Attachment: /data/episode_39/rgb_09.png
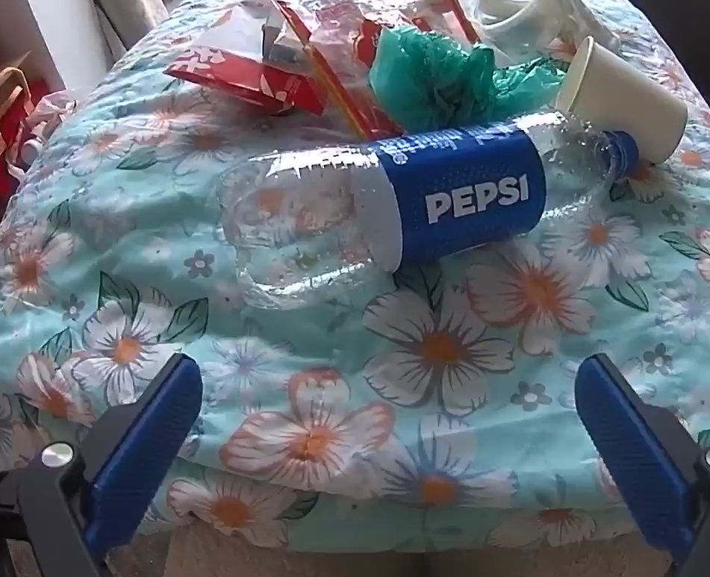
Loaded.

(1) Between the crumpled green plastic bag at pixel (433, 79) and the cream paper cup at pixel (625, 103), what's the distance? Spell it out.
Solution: Thirteen centimetres.
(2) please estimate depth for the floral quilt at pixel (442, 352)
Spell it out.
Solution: Twenty-one centimetres.
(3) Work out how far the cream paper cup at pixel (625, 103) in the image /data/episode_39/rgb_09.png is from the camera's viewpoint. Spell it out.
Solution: Twenty-four centimetres.
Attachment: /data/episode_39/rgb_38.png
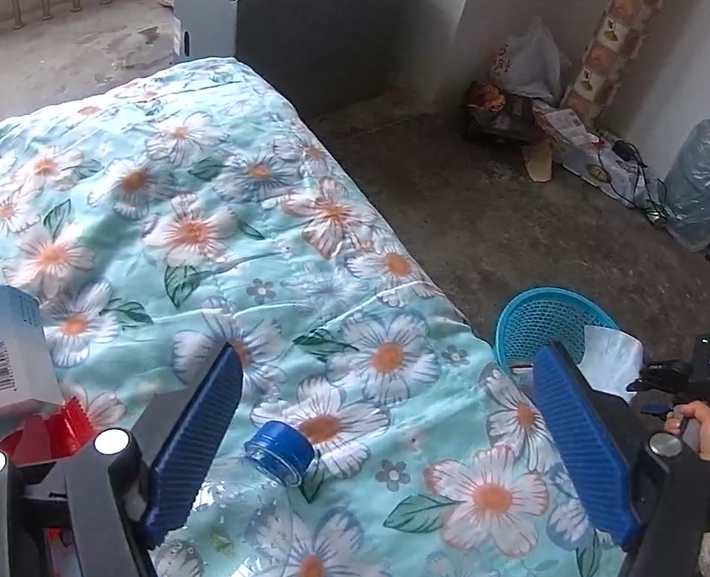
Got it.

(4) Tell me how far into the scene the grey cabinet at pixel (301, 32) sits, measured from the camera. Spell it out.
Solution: Ninety-four centimetres.
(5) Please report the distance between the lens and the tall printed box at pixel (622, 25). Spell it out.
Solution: One hundred five centimetres.
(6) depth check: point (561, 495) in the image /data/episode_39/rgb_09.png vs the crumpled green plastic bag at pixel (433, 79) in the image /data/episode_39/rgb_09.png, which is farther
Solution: The crumpled green plastic bag at pixel (433, 79) in the image /data/episode_39/rgb_09.png.
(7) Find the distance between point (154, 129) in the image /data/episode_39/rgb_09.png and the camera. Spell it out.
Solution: Thirty centimetres.
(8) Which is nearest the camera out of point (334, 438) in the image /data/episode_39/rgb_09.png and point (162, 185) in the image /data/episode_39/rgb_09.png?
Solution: Point (334, 438) in the image /data/episode_39/rgb_09.png.
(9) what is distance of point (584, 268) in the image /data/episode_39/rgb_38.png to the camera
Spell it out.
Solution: One hundred five centimetres.
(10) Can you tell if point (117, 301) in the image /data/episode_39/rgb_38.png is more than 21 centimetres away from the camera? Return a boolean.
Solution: True
